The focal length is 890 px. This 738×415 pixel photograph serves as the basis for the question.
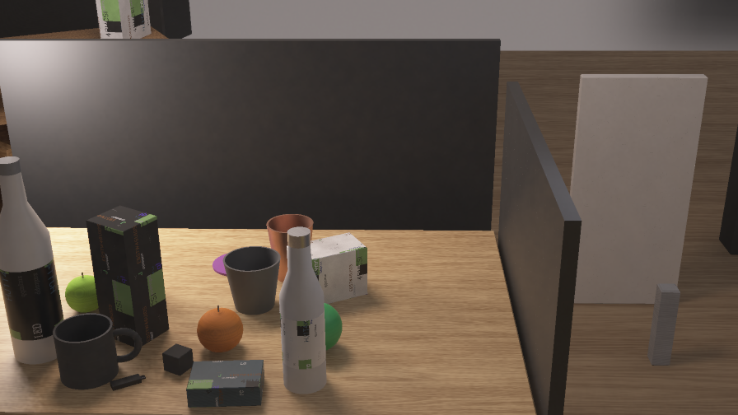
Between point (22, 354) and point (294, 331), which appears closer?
point (294, 331)

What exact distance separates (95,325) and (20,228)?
0.575ft

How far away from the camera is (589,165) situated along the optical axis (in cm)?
252.0

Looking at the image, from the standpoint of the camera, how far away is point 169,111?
1.780 meters

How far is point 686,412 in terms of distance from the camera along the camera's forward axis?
2197 millimetres

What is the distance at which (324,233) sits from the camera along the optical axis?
1693 mm

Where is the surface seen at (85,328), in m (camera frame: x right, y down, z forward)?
(-0.408, 0.173, 1.276)

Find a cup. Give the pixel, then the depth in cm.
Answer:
(253, 284), 138.0 cm

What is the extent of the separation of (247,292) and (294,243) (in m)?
0.278

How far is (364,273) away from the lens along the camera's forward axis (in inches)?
57.23

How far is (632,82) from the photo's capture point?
7.946 feet

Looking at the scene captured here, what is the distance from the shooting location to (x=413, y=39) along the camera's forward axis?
171.5 cm

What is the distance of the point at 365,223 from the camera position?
1863 mm

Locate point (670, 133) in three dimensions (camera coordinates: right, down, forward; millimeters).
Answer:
(839, -206, 2476)

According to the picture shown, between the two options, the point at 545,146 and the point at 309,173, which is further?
the point at 309,173

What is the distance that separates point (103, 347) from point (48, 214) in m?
0.750

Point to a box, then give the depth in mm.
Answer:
(339, 267), 1427 mm

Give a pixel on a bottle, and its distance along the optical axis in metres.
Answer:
(26, 272), 1.231 metres

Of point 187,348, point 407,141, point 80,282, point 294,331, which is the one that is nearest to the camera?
point 294,331

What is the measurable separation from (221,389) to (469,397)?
13.13 inches
